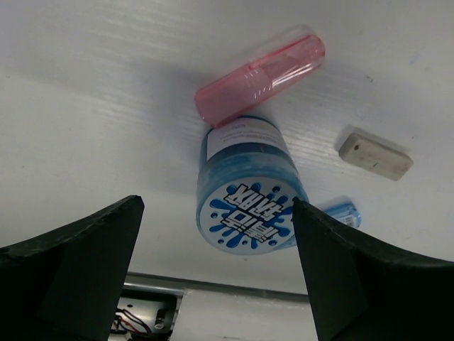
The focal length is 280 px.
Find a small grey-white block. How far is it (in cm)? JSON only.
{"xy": [362, 152], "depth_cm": 20.2}
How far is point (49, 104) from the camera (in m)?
0.184
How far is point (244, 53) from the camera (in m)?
0.170
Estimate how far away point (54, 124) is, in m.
0.192
